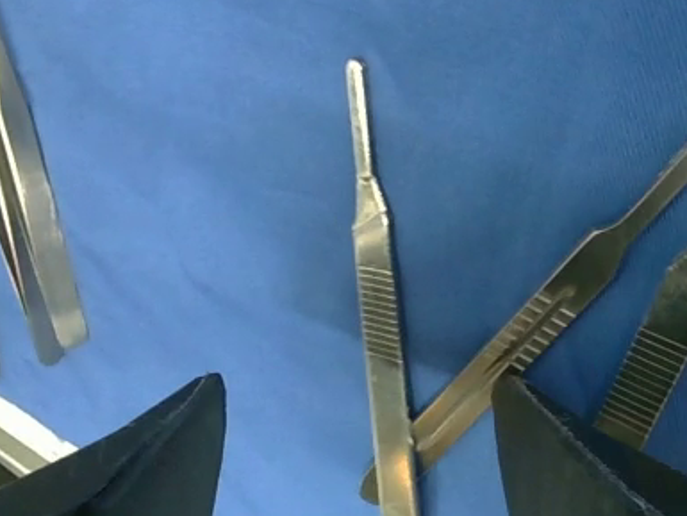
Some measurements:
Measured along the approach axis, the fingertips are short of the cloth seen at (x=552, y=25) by 2.0 cm.
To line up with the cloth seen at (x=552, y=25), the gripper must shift right.
